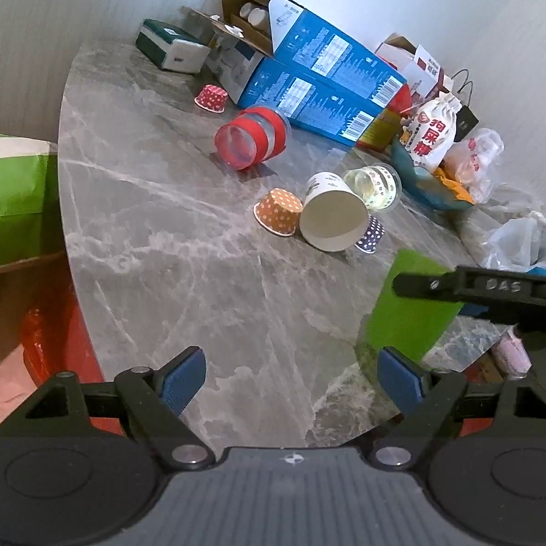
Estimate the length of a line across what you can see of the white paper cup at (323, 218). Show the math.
Real size ≈ 6.6 cm
Opposite edges: (304, 237), (352, 192)
Size in pixels = sqrt((352 - 304)^2 + (237 - 192)^2) = 66 px
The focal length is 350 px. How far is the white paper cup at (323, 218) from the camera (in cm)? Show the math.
Distance from the camera = focal length * real size / size in pixels = 350 * 6.6 / 66 = 35.0 cm
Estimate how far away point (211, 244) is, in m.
0.279
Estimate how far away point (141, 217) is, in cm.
25.6
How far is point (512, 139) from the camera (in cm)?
90.0
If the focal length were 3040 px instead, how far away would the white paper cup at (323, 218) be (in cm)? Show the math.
Distance from the camera = focal length * real size / size in pixels = 3040 * 6.6 / 66 = 304.0 cm
